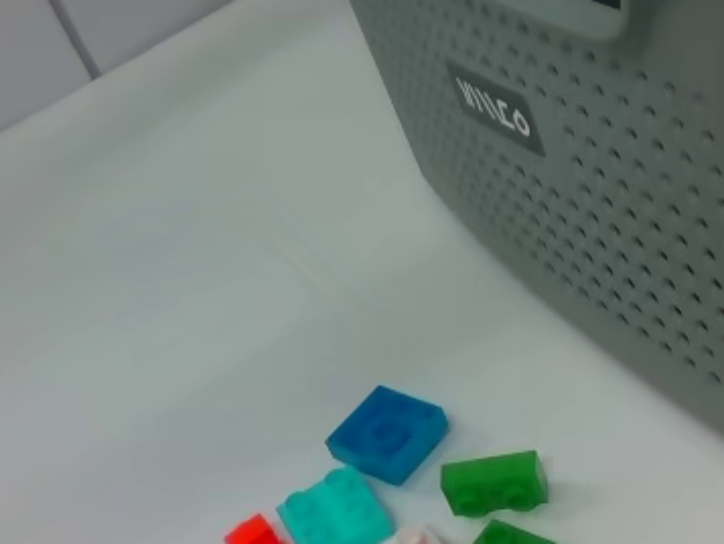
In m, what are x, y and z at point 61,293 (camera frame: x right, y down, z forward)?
(-0.151, 0.011, 0.612)

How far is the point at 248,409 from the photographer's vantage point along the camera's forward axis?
1.612ft

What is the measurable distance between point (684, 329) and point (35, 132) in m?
0.522

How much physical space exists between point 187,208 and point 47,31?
22.8cm

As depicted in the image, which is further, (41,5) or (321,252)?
(41,5)

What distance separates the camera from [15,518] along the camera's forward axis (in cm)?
48.9

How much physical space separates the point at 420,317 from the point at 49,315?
20.5 cm

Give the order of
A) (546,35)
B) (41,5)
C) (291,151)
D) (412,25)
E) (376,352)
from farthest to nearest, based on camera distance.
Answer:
(41,5) > (291,151) > (376,352) > (412,25) > (546,35)

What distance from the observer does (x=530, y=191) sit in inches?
15.99

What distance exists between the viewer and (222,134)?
2.229ft

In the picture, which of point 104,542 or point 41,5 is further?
point 41,5

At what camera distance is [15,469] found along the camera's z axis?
513mm

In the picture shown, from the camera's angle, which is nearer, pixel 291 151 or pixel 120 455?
pixel 120 455

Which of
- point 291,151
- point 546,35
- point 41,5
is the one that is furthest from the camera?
point 41,5

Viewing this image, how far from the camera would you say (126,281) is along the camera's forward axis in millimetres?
599

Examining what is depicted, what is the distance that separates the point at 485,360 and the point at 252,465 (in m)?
0.097

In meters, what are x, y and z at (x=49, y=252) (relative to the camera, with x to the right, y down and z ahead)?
(-0.167, -0.010, 0.647)

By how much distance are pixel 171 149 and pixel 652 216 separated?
15.70 inches

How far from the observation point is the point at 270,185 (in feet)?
2.032

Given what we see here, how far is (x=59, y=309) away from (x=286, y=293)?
130 mm

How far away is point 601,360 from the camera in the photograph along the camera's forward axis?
1.458 feet

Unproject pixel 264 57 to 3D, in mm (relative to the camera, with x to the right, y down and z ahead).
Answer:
(-58, -129, 736)

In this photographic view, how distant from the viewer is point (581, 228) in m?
0.388
